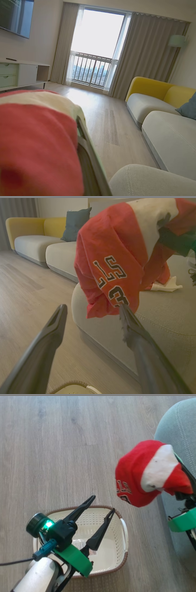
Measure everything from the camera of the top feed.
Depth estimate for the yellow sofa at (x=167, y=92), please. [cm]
Somewhere near 274.1 cm.
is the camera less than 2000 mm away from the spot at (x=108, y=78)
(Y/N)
N
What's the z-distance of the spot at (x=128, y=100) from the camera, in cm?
Estimated at 279.1 cm.
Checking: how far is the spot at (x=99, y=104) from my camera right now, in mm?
Its depth is about 2582 mm.
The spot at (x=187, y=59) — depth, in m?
Close to 3.107 m.
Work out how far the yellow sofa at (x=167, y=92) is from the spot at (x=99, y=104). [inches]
Estimated: 48.5 in.
